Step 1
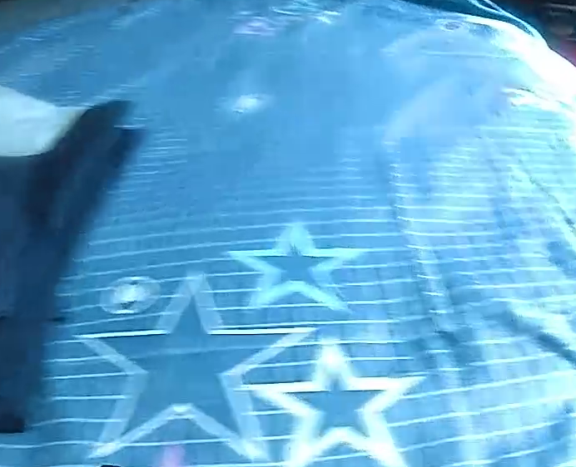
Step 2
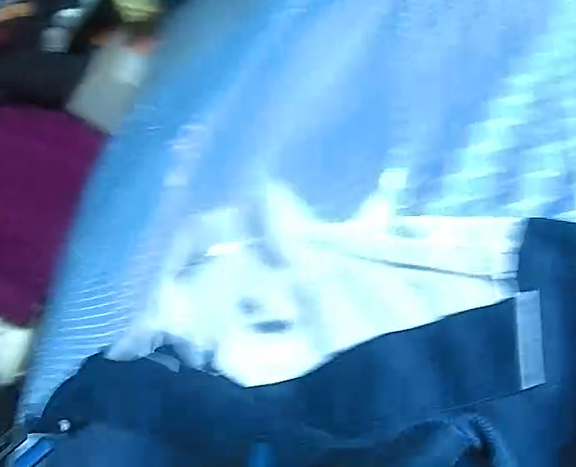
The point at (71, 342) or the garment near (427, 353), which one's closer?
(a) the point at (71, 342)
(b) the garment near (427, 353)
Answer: (b)
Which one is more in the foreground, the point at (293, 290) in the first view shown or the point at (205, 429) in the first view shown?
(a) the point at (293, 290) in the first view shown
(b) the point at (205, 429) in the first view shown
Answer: (b)
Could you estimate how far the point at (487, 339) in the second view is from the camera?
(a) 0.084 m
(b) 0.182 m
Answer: (b)
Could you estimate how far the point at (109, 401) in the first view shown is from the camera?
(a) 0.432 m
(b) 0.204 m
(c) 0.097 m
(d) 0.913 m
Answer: (b)
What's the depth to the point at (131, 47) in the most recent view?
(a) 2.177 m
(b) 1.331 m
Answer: (b)
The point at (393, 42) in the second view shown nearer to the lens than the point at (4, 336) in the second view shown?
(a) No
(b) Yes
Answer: (b)
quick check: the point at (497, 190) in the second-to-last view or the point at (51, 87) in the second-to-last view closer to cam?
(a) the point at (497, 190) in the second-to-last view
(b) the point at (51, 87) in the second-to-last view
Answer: (a)
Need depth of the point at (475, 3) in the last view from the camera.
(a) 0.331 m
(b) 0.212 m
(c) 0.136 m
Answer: (a)
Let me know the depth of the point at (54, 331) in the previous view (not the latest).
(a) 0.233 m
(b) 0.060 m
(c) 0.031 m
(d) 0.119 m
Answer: (a)
